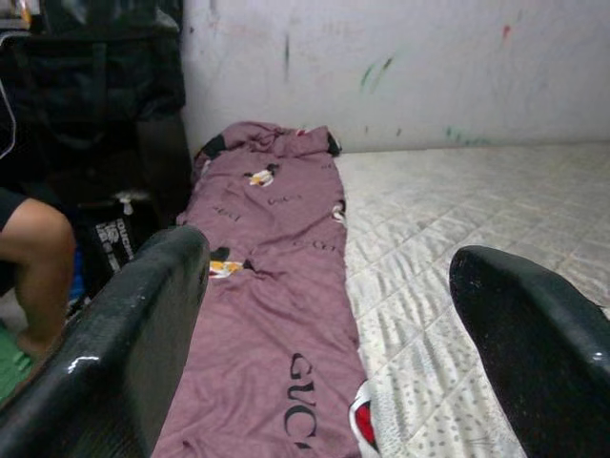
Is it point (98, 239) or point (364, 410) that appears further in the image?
point (98, 239)

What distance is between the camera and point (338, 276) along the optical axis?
28.78 inches

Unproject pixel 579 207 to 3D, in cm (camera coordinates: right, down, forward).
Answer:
(68.3, -4.9, 97.0)

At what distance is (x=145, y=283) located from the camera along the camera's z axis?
0.068 m

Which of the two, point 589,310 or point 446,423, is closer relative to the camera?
point 589,310

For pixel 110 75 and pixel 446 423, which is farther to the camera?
pixel 110 75

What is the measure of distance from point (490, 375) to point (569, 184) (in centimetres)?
123.8

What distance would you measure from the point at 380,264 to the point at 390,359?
0.805ft

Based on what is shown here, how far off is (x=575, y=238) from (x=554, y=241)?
5.6 centimetres

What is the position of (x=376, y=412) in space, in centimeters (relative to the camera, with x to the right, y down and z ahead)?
(9.0, 24.4, 50.7)

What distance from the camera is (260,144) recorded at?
131.2 cm

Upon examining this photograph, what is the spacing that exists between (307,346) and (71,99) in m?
0.838

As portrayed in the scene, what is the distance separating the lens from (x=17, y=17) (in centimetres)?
120.9

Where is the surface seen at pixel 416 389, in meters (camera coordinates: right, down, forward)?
(0.151, 0.226, 0.536)

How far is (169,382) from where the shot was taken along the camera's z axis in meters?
0.077

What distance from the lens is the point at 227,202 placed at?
1.023 metres

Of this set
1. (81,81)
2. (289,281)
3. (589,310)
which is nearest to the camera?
(589,310)

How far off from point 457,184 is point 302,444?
0.891 meters

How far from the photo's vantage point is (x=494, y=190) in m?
1.082

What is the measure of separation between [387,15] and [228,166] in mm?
699

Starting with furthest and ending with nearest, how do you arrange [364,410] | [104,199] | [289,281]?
[104,199] → [289,281] → [364,410]

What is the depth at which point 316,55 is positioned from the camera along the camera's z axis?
1.287 metres

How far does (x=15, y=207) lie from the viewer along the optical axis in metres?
0.761
